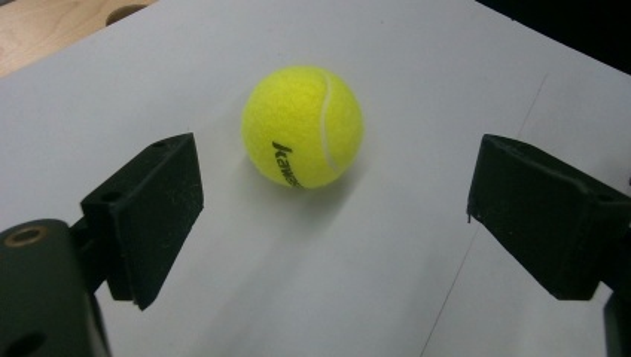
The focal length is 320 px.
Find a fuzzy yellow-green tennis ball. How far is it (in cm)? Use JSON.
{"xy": [301, 124], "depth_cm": 14.8}
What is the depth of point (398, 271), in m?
0.181
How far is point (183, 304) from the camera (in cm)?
15.6
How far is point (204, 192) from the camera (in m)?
0.187
